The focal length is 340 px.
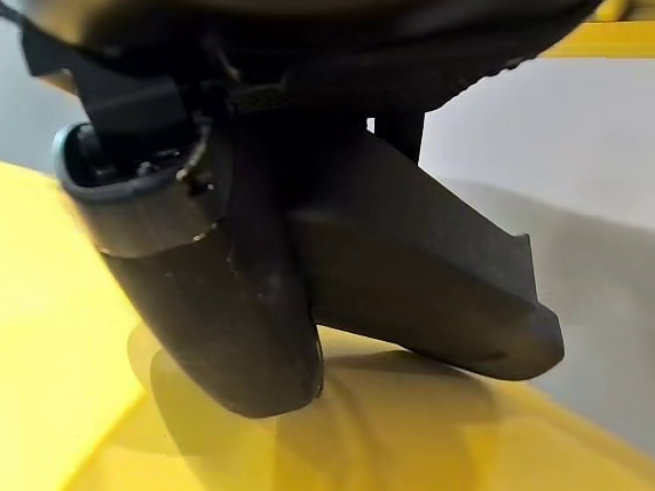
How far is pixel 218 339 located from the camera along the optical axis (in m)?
0.074

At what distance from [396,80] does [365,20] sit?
0.046 feet

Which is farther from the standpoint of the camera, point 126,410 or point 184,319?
point 126,410

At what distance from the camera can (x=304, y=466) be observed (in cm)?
9.3

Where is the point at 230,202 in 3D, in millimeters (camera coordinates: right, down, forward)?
(-18, -8, 63)

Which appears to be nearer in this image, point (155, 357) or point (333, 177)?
point (333, 177)

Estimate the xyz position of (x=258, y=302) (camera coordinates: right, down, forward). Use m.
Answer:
(-0.014, 0.012, 0.071)

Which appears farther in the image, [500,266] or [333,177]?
[500,266]

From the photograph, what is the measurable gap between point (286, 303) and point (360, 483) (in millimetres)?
59

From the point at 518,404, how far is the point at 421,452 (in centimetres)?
6.0

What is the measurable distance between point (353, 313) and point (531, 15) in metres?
0.076

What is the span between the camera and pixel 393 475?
0.329 ft

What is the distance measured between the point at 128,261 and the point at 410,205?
7.1 centimetres

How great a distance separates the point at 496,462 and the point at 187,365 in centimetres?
10.8

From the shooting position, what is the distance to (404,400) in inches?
4.74

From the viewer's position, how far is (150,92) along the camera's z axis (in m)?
0.057

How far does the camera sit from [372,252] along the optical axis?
88mm

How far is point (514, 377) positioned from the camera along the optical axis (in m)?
0.151

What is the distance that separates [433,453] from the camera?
10.8cm

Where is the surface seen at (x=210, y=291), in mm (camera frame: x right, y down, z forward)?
(-23, 9, 67)

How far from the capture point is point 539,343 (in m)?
0.141
